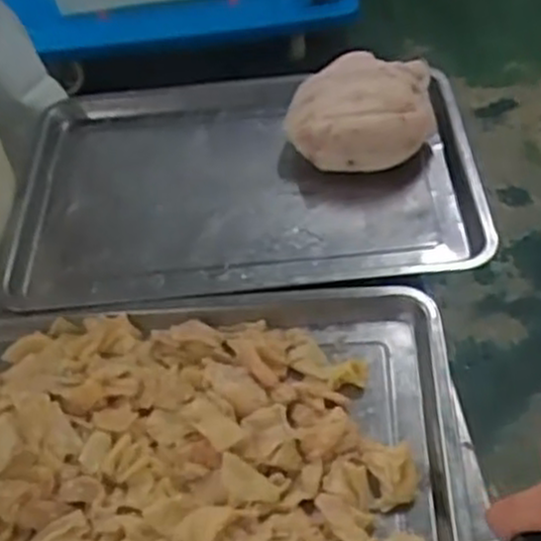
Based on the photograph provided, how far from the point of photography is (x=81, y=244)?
834mm

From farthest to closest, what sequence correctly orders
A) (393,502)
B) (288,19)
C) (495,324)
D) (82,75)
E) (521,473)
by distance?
(288,19) → (82,75) → (495,324) → (521,473) → (393,502)

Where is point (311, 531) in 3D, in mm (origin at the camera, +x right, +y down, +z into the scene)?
(30, 192, 579)

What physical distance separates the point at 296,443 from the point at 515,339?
45.73 inches

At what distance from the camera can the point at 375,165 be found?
847 mm

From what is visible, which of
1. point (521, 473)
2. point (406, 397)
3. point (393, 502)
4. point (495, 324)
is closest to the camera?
point (393, 502)

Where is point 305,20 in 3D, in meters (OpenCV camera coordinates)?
(0.122, -0.859, 2.735)

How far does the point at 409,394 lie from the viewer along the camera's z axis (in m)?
0.66

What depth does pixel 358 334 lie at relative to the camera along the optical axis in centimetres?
70.7

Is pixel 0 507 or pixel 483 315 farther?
pixel 483 315

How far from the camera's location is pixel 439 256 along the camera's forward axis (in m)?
0.77

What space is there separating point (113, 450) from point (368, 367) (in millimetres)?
220

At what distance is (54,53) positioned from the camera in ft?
9.07

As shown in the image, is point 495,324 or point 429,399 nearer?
point 429,399

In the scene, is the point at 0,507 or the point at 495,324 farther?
the point at 495,324

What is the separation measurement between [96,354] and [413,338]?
280 millimetres

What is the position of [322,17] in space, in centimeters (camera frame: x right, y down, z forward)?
(18.0, -87.1, 273.7)

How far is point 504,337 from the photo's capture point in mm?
1679

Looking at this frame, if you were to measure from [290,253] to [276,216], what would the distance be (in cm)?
6.5

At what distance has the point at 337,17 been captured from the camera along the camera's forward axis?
9.130 ft

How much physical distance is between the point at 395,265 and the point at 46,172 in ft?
1.37

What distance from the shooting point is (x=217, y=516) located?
1.877 feet

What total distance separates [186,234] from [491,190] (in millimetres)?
1385
